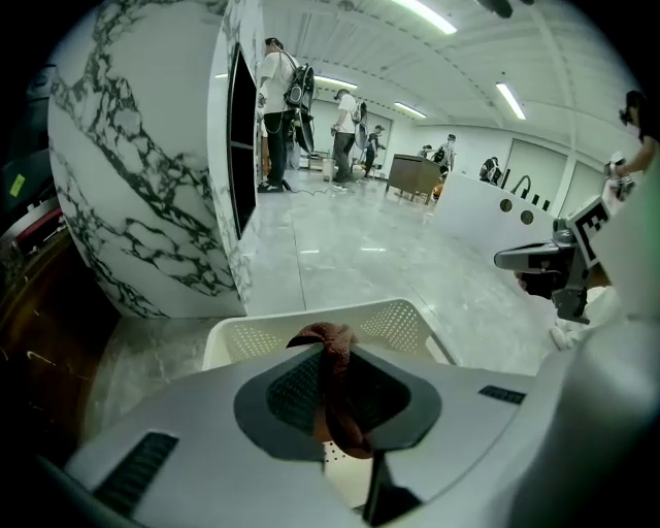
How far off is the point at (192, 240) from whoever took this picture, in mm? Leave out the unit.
218
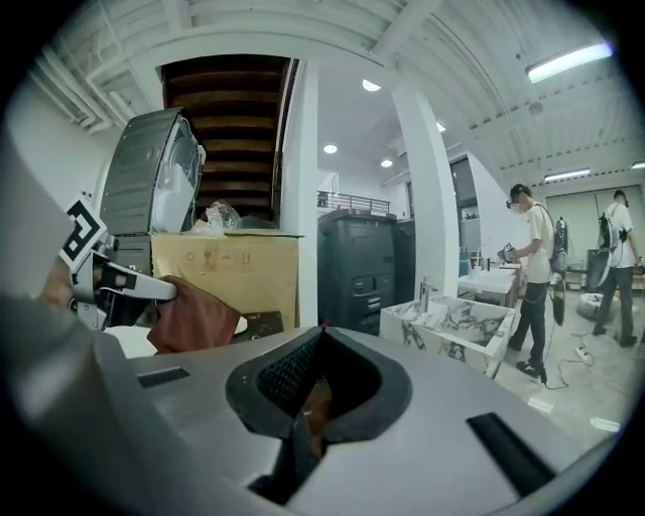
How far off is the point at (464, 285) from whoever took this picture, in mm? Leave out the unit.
1051
